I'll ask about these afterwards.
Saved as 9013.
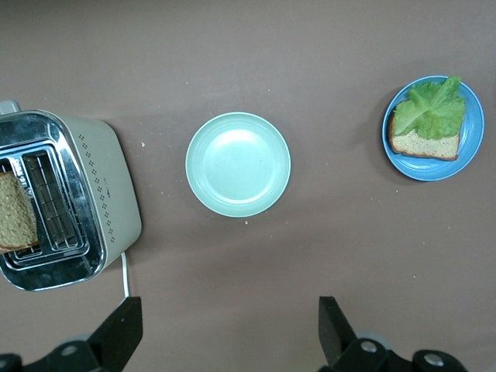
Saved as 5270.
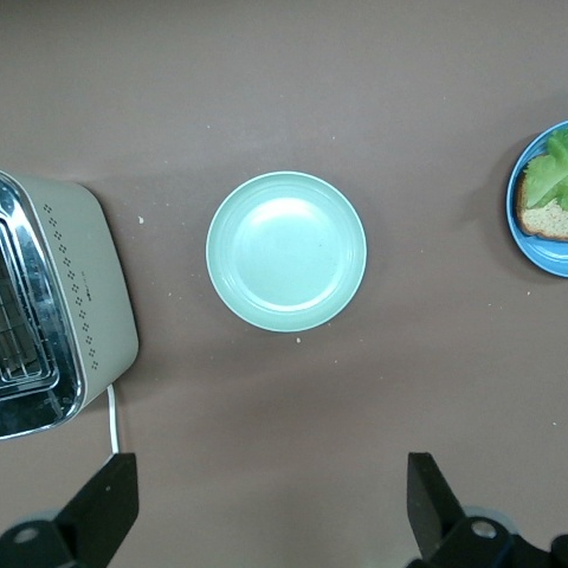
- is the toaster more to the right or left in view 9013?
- left
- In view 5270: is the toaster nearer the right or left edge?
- left
